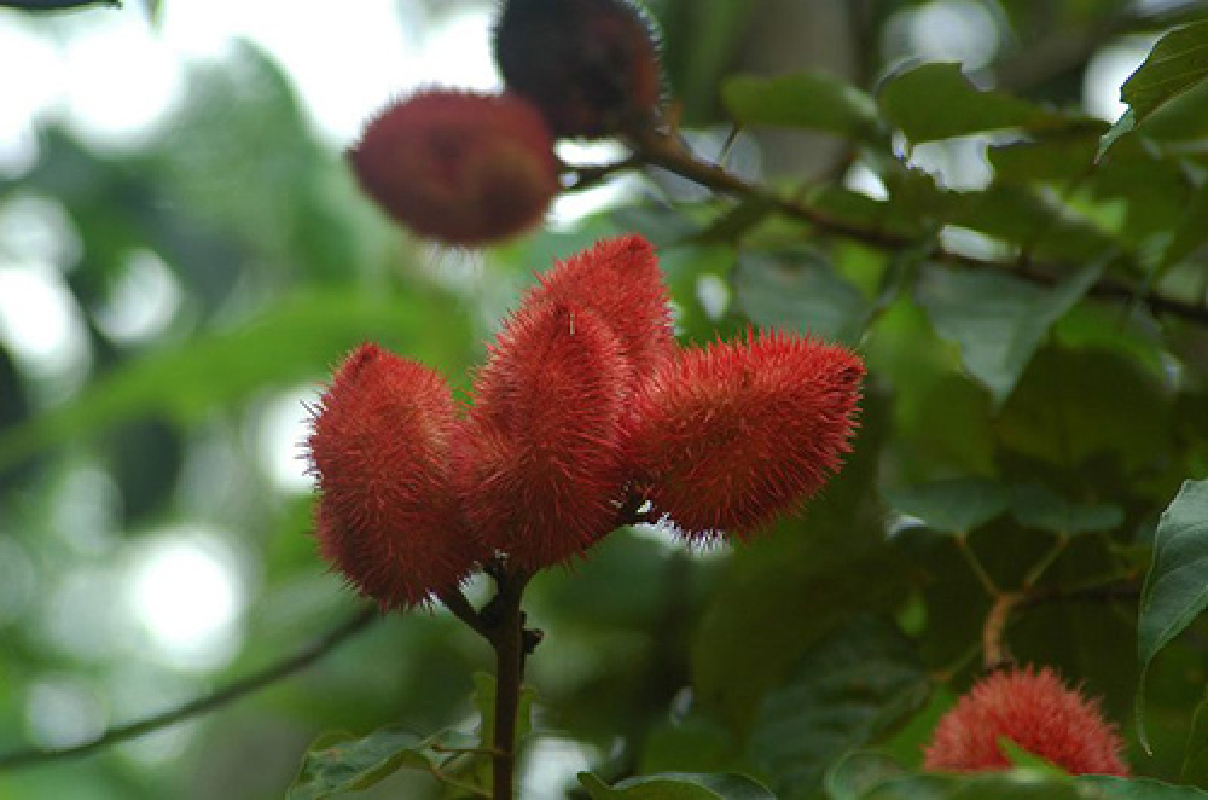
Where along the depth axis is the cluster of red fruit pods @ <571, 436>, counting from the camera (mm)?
Roughly 397mm.
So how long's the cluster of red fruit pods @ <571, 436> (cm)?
That's around 9.1cm.
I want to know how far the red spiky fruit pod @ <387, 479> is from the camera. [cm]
Looks like 40.6cm.
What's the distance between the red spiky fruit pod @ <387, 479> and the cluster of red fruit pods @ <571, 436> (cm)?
About 3.3cm.
